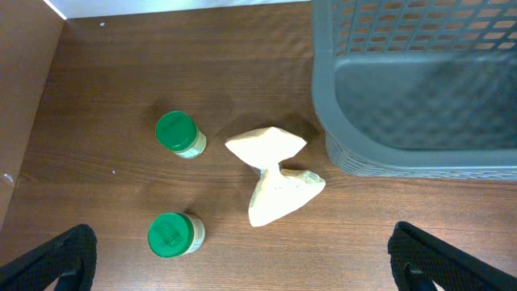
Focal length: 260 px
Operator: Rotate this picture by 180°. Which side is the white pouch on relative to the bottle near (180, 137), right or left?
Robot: left
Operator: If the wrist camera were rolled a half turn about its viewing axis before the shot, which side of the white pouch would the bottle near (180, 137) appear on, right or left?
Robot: right
